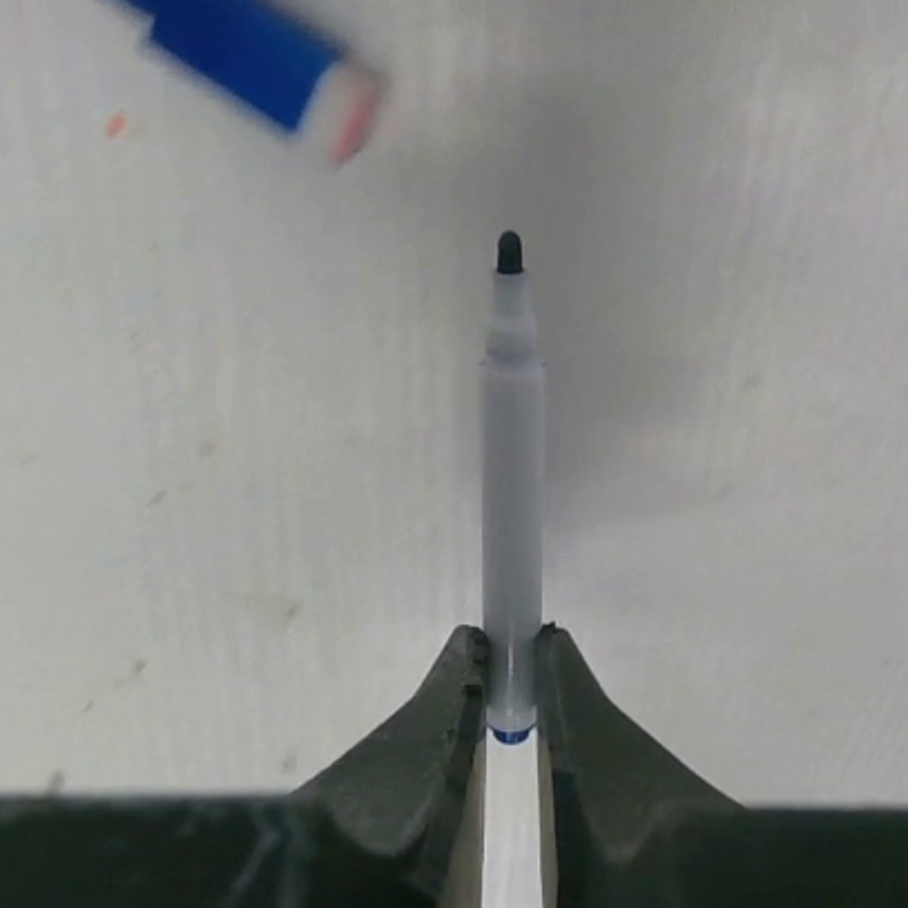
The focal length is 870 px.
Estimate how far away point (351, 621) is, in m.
0.187
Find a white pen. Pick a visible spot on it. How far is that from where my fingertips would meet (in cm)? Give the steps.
Where the fingertips would meet: pixel (514, 644), depth ≈ 14.9 cm
White pen: pixel (512, 362), depth ≈ 12.4 cm
Forward = object depth − fingertip depth = 12.4 − 14.9 = -2.5 cm
Right of the fingertips ≈ 0.0 cm
Down from the fingertips ≈ -4.3 cm
Straight-line distance = √(forward² + right² + down²) = √((-2.5)² + 0.0² + (-4.3)²) = 5.0 cm
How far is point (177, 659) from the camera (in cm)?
19.7
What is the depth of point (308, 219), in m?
0.139
